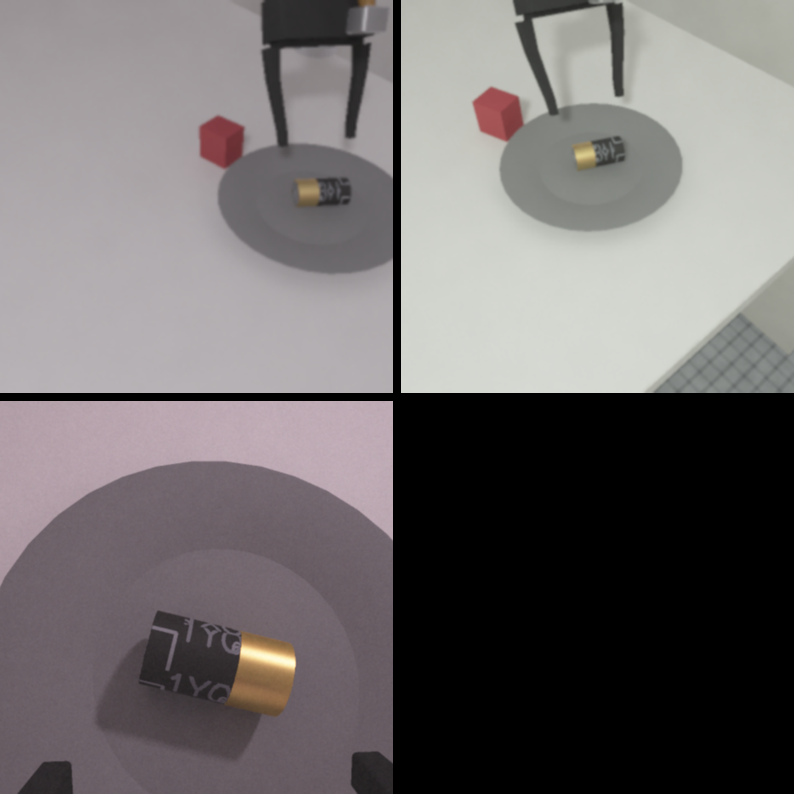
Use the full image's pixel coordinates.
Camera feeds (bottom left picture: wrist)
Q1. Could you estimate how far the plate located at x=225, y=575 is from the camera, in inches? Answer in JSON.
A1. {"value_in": 8.1}

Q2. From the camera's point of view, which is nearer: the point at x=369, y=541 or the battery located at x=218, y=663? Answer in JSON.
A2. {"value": "battery located at x=218, y=663"}

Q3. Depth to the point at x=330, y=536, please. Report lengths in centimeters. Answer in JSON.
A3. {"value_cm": 21.3}

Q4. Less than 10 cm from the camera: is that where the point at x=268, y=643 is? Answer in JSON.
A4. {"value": false}

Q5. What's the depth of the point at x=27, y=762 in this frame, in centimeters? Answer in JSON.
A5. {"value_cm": 15.5}

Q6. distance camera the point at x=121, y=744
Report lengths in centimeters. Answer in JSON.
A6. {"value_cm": 17.0}

